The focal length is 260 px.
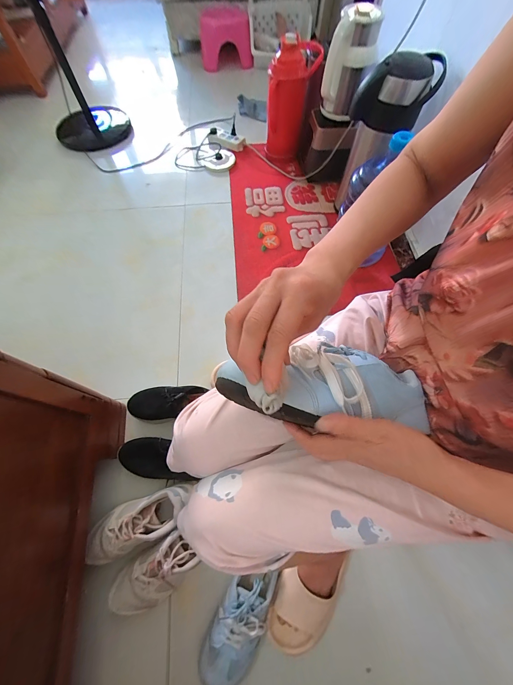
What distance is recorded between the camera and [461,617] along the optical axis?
586 mm

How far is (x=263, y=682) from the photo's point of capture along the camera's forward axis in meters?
0.543

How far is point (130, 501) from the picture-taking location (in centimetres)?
60.7

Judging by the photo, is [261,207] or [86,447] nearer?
[86,447]

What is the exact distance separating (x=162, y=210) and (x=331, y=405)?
1.193 metres

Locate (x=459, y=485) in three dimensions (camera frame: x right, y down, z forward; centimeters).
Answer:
(16.1, 11.4, 20.4)

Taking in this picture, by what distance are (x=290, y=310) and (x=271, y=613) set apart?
65.8 centimetres

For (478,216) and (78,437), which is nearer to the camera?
(478,216)

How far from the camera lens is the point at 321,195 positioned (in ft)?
3.514

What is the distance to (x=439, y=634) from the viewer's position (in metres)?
0.577

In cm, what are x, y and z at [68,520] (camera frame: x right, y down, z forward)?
(-41.2, 38.8, 56.1)

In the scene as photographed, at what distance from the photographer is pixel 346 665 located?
56.1 cm

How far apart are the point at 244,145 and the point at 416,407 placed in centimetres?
137.7

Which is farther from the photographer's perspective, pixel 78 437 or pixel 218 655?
pixel 78 437

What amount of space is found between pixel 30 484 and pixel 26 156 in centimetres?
126.3

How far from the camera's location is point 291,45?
847 millimetres

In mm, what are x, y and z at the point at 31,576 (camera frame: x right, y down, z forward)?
(-448, 465, 511)

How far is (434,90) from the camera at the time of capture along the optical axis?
0.655 m

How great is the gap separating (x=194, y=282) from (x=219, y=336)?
0.694ft

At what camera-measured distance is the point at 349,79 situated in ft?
2.677

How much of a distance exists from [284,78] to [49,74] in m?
1.036

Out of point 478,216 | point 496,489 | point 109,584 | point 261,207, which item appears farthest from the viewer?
point 261,207

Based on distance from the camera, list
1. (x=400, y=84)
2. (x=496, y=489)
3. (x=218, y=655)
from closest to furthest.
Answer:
(x=496, y=489)
(x=218, y=655)
(x=400, y=84)
